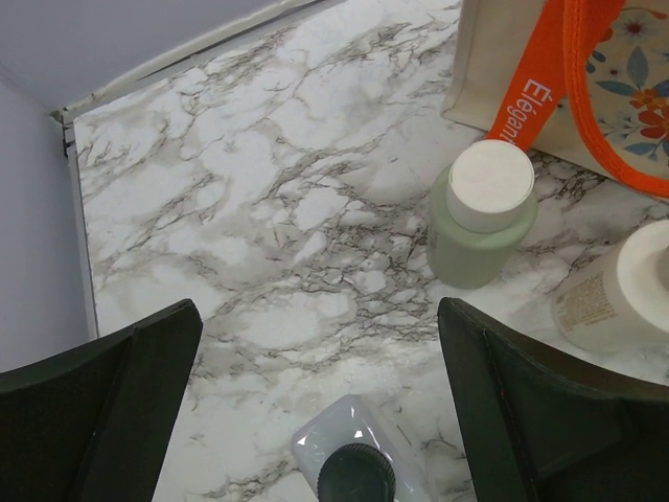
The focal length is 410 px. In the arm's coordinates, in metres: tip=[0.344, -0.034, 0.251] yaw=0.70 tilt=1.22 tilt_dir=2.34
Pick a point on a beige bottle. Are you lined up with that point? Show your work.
Beige bottle: pixel (612, 305)
Going straight down, the gripper lands at: (378, 363)
Error right in the picture ≈ 0.154 m
Error up in the picture ≈ 0.022 m
Picture right, in the arm's axes = (cos(yaw), sin(yaw)) = (cos(0.70), sin(0.70)) = (0.765, 0.644)
Picture up, in the arm's axes = (-sin(yaw), cos(yaw)) = (-0.644, 0.765)
Move = error right * picture right + error up * picture up = 0.154 * (0.765, 0.644) + 0.022 * (-0.644, 0.765) = (0.104, 0.116) m
Target = tip + move = (0.344, -0.034) + (0.104, 0.116) = (0.448, 0.082) m
Length of the move = sqrt(0.104^2 + 0.116^2) = 0.156 m
Lined up (within 0.02 m)? 0.156 >= 0.02, so no
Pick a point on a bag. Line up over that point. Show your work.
Bag: pixel (572, 72)
Going straight down, the gripper lands at: (378, 363)
Error right in the picture ≈ 0.139 m
Error up in the picture ≈ 0.152 m
Picture right, in the arm's axes = (cos(yaw), sin(yaw)) = (cos(0.70), sin(0.70)) = (0.765, 0.644)
Picture up, in the arm's axes = (-sin(yaw), cos(yaw)) = (-0.644, 0.765)
Move = error right * picture right + error up * picture up = 0.139 * (0.765, 0.644) + 0.152 * (-0.644, 0.765) = (0.008, 0.206) m
Target = tip + move = (0.344, -0.034) + (0.008, 0.206) = (0.352, 0.172) m
Length of the move = sqrt(0.008^2 + 0.206^2) = 0.206 m
Lined up before moving (within 0.02 m)? 0.206 >= 0.02, so no
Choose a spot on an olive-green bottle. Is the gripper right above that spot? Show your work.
Olive-green bottle: pixel (484, 204)
Going straight down, the gripper lands at: (378, 363)
Error right in the picture ≈ 0.078 m
Error up in the picture ≈ 0.073 m
Picture right, in the arm's axes = (cos(yaw), sin(yaw)) = (cos(0.70), sin(0.70)) = (0.765, 0.644)
Picture up, in the arm's axes = (-sin(yaw), cos(yaw)) = (-0.644, 0.765)
Move = error right * picture right + error up * picture up = 0.078 * (0.765, 0.644) + 0.073 * (-0.644, 0.765) = (0.013, 0.106) m
Target = tip + move = (0.344, -0.034) + (0.013, 0.106) = (0.357, 0.072) m
Length of the move = sqrt(0.013^2 + 0.106^2) = 0.107 m
Lined up (within 0.02 m)? 0.107 >= 0.02, so no
